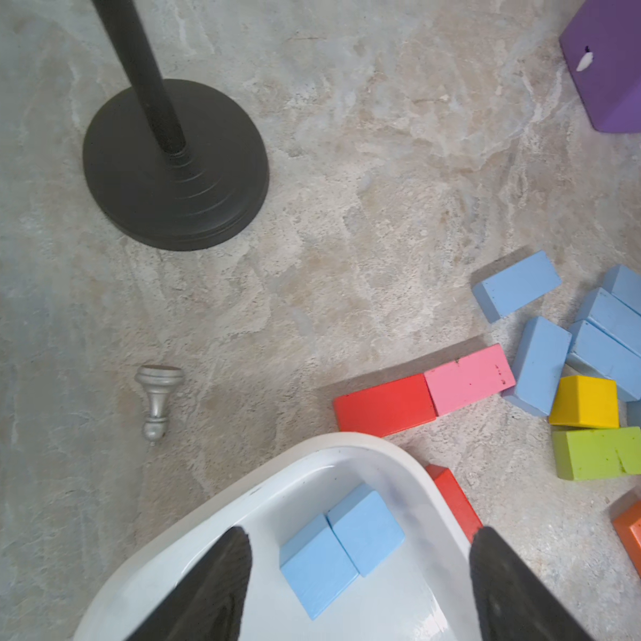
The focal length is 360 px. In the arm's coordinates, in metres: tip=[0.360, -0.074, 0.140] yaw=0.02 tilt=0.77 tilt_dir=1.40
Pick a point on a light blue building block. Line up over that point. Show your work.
Light blue building block: pixel (318, 568)
Going straight down, the gripper lands at: (325, 488)
Error right in the image ≈ -0.005 m
Error up in the image ≈ -0.032 m
Image right, in the arm's axes = (cos(yaw), sin(yaw)) = (cos(0.02), sin(0.02)) = (1.000, 0.020)
Image up, in the arm's axes = (-sin(yaw), cos(yaw)) = (-0.020, 1.000)
Move = error right × image right + error up × image up = -0.005 × (1.000, 0.020) + (-0.032) × (-0.020, 1.000) = (-0.004, -0.032) m
Goal = tip + move = (0.360, -0.074) + (-0.004, -0.032) = (0.356, -0.106) m
Length of the move = √((-0.004)² + (-0.032)²) = 0.032 m
Already lined up (within 0.02 m)? 0.032 ≥ 0.02, so no
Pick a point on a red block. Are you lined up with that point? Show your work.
Red block: pixel (389, 408)
Going straight down, the gripper lands at: (325, 488)
Error right in the image ≈ 0.036 m
Error up in the image ≈ 0.043 m
Image right, in the arm's axes = (cos(yaw), sin(yaw)) = (cos(0.02), sin(0.02)) = (1.000, 0.020)
Image up, in the arm's axes = (-sin(yaw), cos(yaw)) = (-0.020, 1.000)
Move = error right × image right + error up × image up = 0.036 × (1.000, 0.020) + 0.043 × (-0.020, 1.000) = (0.035, 0.044) m
Goal = tip + move = (0.360, -0.074) + (0.035, 0.044) = (0.395, -0.030) m
Length of the move = √(0.035² + 0.044²) = 0.056 m
Lined up (within 0.02 m)? 0.056 ≥ 0.02, so no
